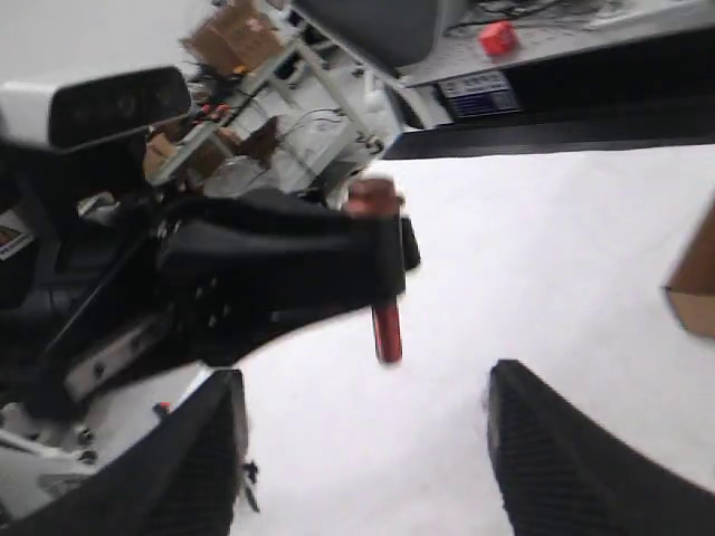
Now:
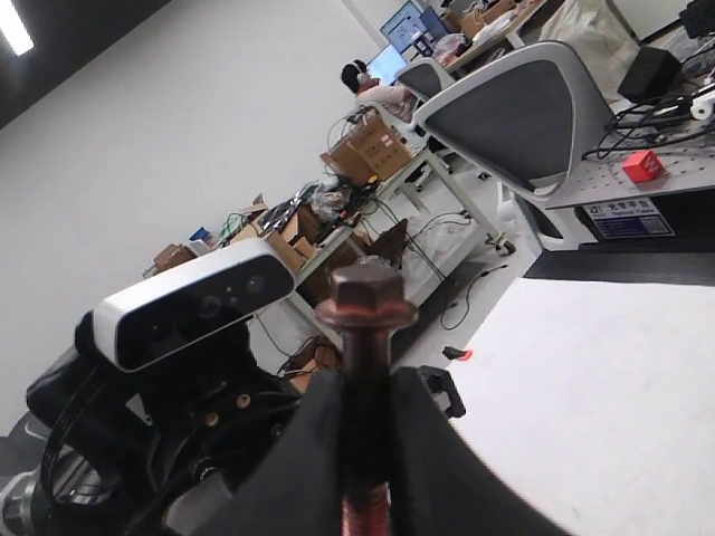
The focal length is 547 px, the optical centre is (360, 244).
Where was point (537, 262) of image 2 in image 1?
[395, 144]
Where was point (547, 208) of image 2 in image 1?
[408, 87]
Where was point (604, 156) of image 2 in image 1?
[465, 32]
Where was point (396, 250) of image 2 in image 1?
[265, 150]
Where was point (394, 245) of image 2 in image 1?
[264, 144]
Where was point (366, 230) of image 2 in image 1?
[235, 129]
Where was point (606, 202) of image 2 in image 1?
[460, 78]
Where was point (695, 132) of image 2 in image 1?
[548, 3]
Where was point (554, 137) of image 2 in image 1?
[420, 20]
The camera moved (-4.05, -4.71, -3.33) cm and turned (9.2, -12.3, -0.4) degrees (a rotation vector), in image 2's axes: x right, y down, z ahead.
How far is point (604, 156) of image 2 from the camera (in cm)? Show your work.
Same point in image 1: (465, 32)
Lens distortion: small
With the camera's turn undone = (465, 32) rotated by (-9.2, 12.3, 0.4) degrees = (587, 119)
Disparity in y = 119 − 156 = -37 px
Pixels from centre = 119 − 244 = -125 px
Depth = (focal length × move down − pixels from centre × move ahead) / disparity = (547 × (-4.71) − (-125) × (-3.33)) / (-37) = (-2576.37 − 416.25) / (-37) = -2992.62 / (-37) = 80.9 cm
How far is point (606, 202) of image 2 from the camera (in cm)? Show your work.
Same point in image 1: (460, 78)
Lens distortion: small
With the camera's turn undone = (460, 78) rotated by (-9.2, 12.3, 0.4) degrees = (583, 164)
Disparity in y = 164 − 202 = -38 px
Pixels from centre = 164 − 244 = -80 px
Depth = (focal length × move down − pixels from centre × move ahead) / disparity = (547 × (-4.71) − (-80) × (-3.33)) / (-38) = (-2576.37 − 266.4) / (-38) = -2842.77 / (-38) = 74.8 cm
